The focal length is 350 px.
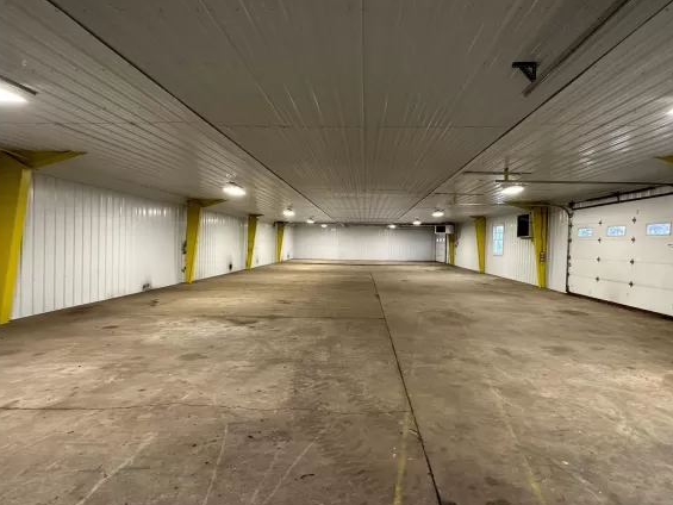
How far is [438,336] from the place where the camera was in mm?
5951

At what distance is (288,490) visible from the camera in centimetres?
225

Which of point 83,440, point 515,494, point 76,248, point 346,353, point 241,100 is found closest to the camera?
point 515,494

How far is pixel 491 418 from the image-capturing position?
3.10m

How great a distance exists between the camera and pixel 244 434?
9.59 ft

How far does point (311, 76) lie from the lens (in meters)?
3.45

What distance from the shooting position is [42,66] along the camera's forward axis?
344cm

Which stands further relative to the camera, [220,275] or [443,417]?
[220,275]

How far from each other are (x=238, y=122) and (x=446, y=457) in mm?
4522

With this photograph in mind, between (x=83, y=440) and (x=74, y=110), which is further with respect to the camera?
(x=74, y=110)

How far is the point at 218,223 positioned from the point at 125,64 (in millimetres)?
14091

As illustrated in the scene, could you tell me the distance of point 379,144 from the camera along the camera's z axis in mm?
5665

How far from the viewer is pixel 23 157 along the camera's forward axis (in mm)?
6686

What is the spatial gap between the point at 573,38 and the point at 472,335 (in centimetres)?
470

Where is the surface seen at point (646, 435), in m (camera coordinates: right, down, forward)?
(2.59, 1.52, 2.78)

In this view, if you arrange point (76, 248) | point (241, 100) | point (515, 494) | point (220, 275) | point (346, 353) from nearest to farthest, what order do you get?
1. point (515, 494)
2. point (241, 100)
3. point (346, 353)
4. point (76, 248)
5. point (220, 275)

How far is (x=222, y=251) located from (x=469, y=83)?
15.9m

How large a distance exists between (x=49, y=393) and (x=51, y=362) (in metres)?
1.18

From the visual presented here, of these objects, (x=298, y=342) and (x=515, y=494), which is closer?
(x=515, y=494)

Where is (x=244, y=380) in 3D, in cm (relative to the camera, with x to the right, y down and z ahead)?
(-102, 144, 407)

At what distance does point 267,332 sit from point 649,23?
6.03 m

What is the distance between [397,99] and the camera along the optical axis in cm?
389

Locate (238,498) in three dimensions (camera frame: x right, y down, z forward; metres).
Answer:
(-0.58, 1.48, 2.19)
